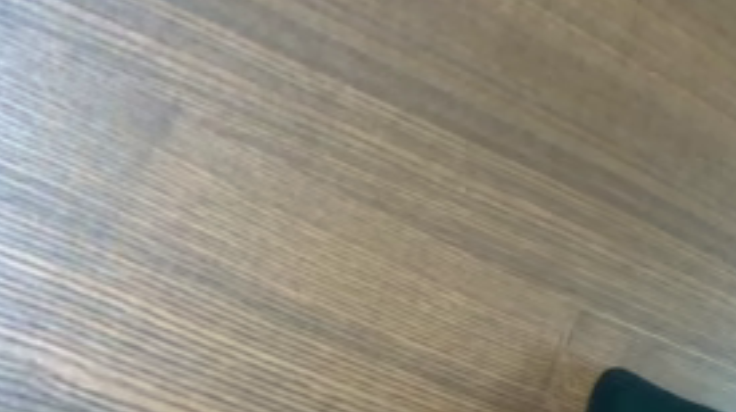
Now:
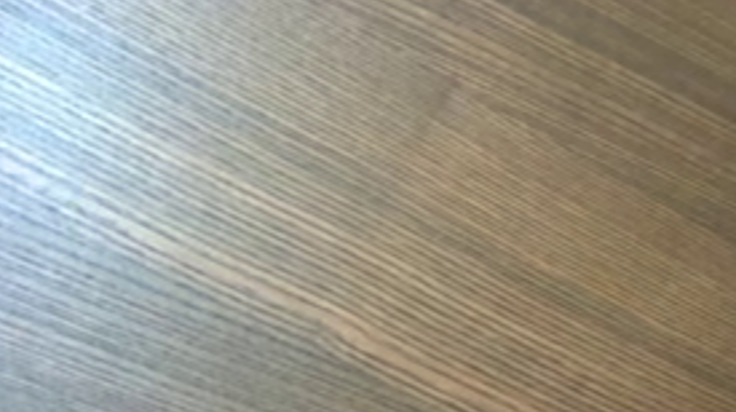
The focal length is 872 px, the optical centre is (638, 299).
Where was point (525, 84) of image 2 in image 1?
[255, 108]
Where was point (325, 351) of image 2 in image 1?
[42, 393]
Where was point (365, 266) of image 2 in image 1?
[84, 300]
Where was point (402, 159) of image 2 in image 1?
[122, 188]
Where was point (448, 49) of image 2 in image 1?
[167, 74]
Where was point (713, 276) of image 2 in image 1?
[461, 291]
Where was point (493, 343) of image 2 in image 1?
[234, 371]
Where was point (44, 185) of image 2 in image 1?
out of view
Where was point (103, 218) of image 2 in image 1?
out of view
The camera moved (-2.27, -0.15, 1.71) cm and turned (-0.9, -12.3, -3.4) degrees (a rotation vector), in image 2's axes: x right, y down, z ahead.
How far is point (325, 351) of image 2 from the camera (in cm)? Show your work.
Same point in image 1: (42, 393)
Lens distortion: too large to triangulate
Depth ≈ 28.5 cm
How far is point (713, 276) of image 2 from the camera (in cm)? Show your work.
Same point in image 1: (461, 291)
Lens distortion: small
Without the rotation = (461, 291) rotated by (0.9, 12.3, 3.4) degrees = (652, 273)
Disparity in x = 652 - 713 = -61 px
Pixels from centre = 652 - 638 = 14 px
Depth = (focal length × move right - pixels from centre × move ahead) / disparity = (872 × (-2.27) - 14 × 1.71) / (-61) = (-1979.44 - 23.94) / (-61) = -2003.38 / (-61) = 32.8 cm
